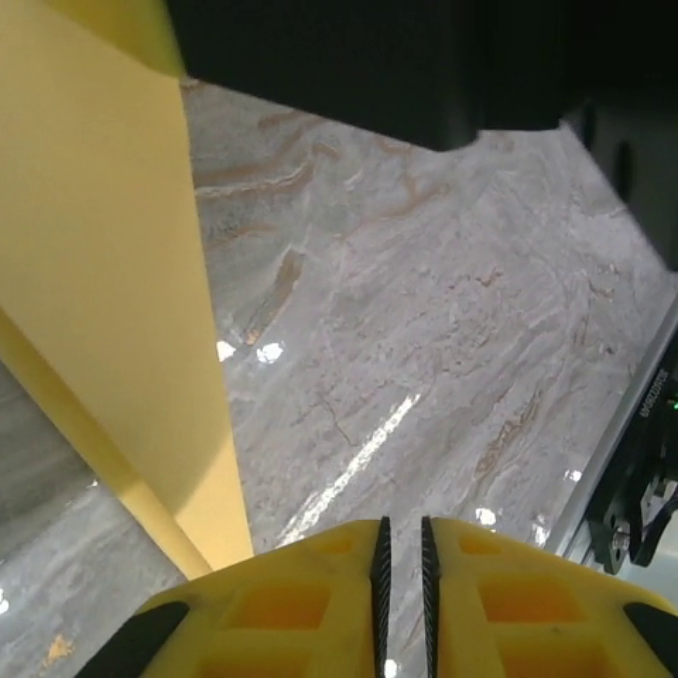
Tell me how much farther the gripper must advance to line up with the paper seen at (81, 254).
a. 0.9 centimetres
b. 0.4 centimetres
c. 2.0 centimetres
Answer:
c.
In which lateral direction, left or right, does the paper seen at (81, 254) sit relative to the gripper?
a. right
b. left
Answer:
b.
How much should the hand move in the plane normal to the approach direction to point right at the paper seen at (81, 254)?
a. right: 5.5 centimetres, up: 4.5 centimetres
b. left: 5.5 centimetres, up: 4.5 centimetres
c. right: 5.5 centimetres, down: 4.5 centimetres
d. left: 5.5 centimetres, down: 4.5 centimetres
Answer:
b.
